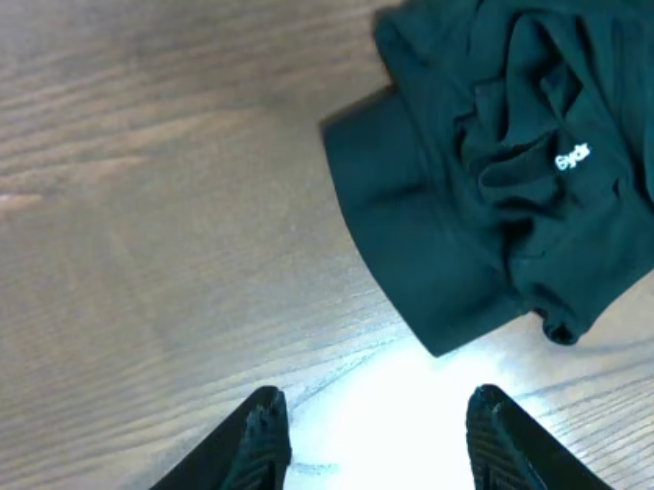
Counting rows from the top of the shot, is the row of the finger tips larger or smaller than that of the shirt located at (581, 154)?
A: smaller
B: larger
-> B
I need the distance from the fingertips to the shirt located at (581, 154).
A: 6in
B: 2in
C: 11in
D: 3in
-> C
